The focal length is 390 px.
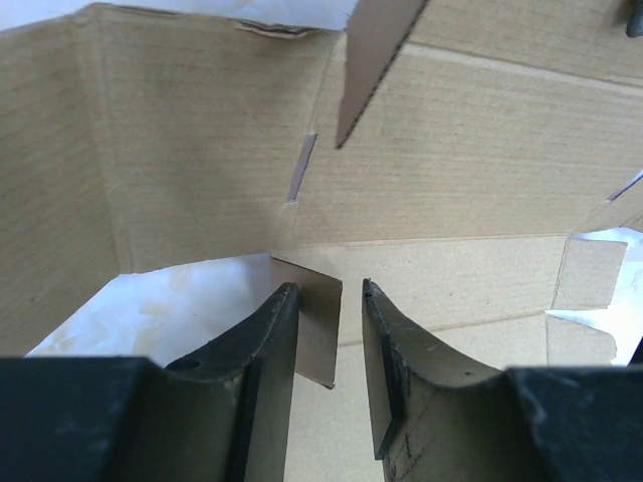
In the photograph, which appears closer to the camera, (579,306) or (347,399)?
(347,399)

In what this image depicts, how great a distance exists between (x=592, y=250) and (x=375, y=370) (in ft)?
0.741

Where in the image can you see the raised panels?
(452, 171)

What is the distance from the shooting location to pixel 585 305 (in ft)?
0.829

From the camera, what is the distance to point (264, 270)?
0.585 ft

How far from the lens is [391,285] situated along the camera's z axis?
198 millimetres

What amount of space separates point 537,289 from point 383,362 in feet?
0.636

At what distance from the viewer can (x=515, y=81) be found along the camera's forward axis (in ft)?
0.392

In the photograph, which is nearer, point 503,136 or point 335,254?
point 503,136

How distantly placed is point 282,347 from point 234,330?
0.50 inches

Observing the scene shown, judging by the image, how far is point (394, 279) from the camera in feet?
0.653

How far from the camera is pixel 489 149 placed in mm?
148

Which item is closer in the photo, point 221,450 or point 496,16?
point 221,450

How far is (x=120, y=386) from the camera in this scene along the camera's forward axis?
0.033 metres

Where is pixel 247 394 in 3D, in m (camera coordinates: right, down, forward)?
(-0.012, 0.024, 0.062)

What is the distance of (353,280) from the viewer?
190mm

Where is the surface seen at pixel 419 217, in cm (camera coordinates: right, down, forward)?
(4.3, -1.1, 18.1)

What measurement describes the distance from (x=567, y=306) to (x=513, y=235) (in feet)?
0.223
